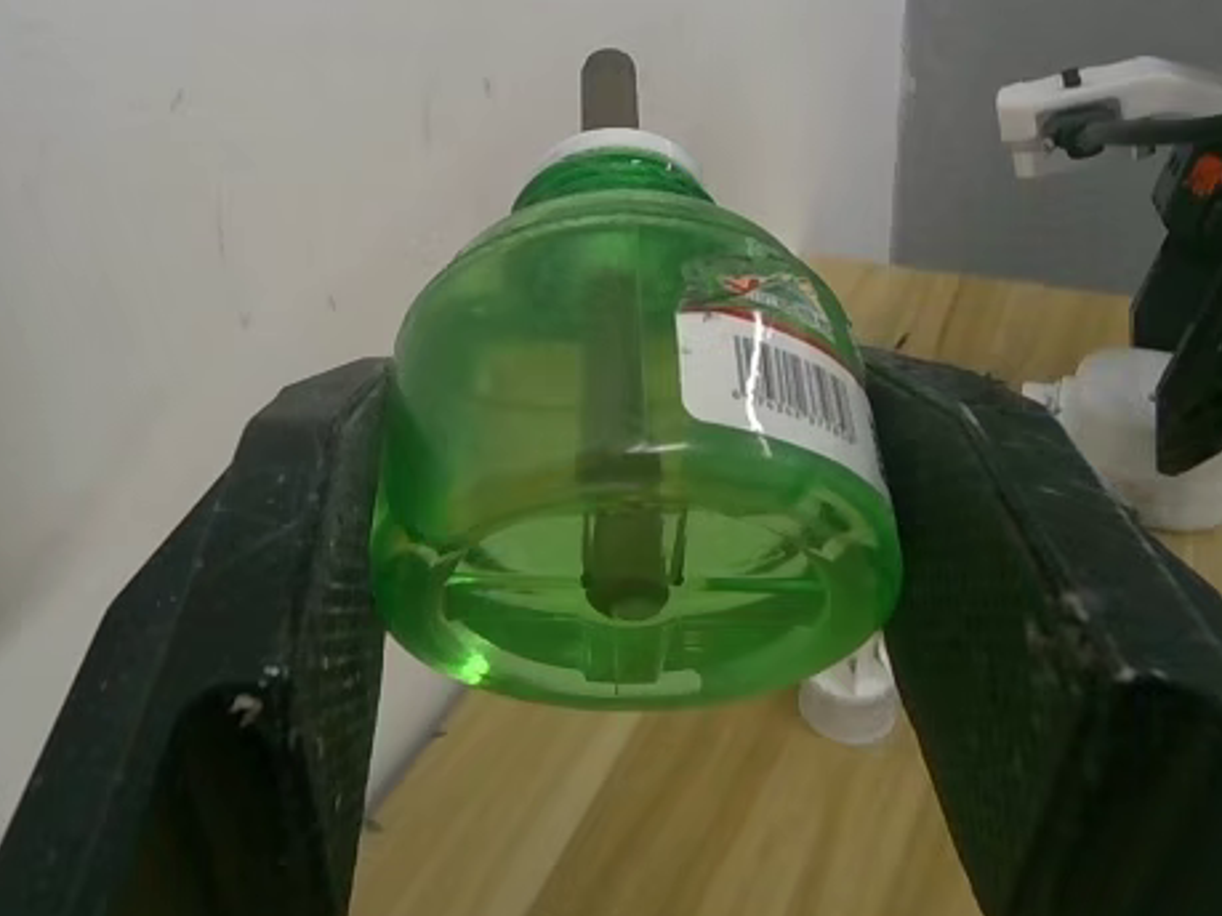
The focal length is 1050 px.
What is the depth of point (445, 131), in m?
0.28
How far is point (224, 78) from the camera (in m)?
0.21
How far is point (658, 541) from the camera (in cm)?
7.7
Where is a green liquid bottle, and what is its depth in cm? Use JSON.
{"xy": [634, 475], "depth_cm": 7.1}
